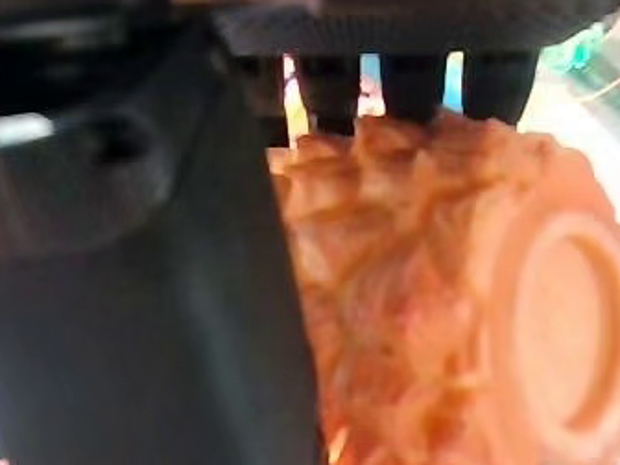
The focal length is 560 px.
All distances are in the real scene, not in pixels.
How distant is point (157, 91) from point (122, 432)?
0.033 meters

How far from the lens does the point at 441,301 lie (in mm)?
80

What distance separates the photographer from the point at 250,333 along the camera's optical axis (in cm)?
5.9

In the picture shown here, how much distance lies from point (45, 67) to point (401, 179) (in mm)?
55

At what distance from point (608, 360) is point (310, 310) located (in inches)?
2.10

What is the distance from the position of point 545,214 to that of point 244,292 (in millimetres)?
55

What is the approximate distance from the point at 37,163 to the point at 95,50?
0.012m

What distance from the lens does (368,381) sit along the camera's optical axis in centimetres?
8.4

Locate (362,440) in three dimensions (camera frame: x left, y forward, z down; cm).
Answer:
(-0.8, 8.4, 3.1)

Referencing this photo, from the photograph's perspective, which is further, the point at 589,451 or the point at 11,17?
the point at 589,451

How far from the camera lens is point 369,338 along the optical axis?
0.084m

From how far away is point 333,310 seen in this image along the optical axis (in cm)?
8.7

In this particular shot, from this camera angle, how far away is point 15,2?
0.164ft

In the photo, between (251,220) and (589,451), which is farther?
(589,451)

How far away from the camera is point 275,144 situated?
0.114 metres

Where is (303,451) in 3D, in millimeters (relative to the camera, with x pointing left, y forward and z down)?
(1, 70, 27)

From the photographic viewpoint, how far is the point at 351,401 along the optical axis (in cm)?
8.4

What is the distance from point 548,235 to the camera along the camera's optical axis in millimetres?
88

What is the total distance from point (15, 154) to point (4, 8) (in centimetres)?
1.5

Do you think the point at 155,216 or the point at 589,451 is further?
the point at 589,451

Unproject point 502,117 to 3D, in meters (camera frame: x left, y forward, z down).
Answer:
(-0.039, 0.108, -0.023)
